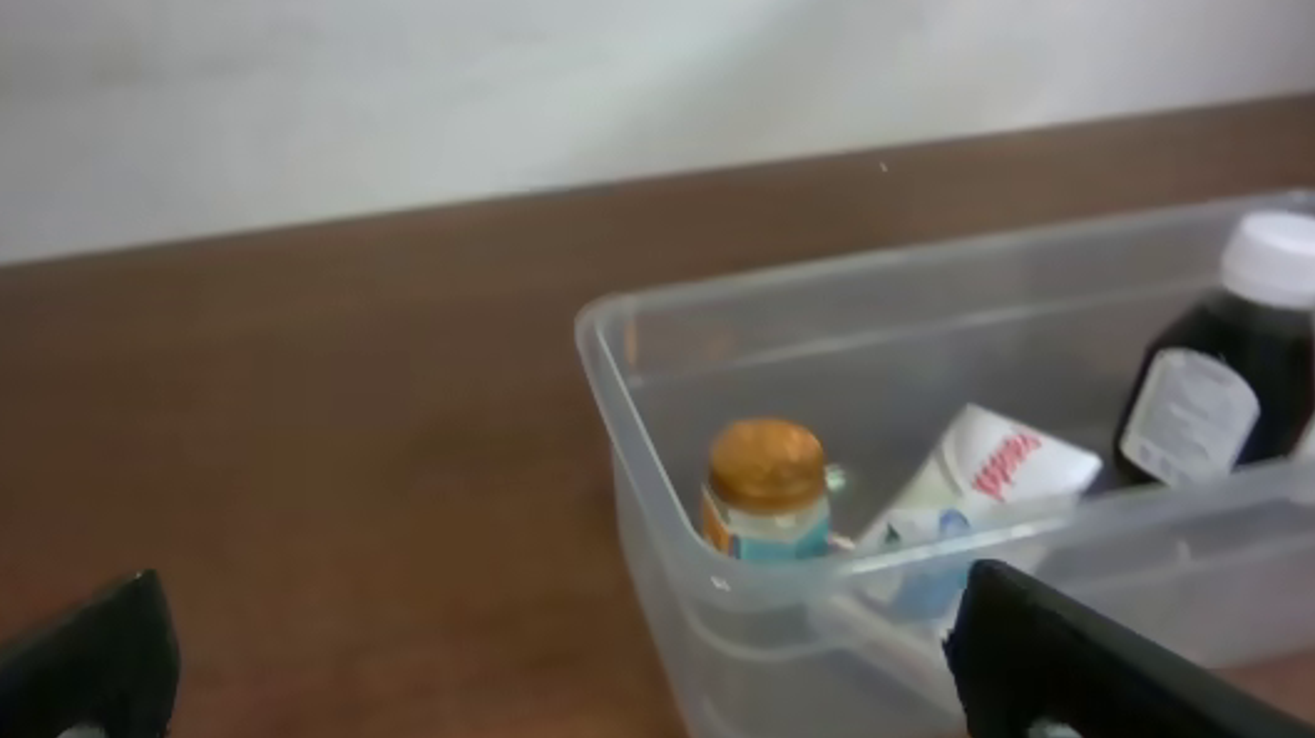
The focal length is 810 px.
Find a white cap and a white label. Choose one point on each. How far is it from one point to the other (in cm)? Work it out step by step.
White cap: pixel (1283, 259), depth ≈ 26.1 cm
White label: pixel (1196, 408), depth ≈ 29.4 cm
Difference in the image plane ≈ 5.2 cm
Depth difference = 29.4 - 26.1 = 3.3 cm
Straight-line distance = sqrt(difference in the image plane^2 + depth difference^2) = sqrt(5.2^2 + 3.3^2) = 6.2 cm
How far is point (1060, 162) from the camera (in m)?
0.609
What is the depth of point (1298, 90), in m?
0.715
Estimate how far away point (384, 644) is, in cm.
28.3
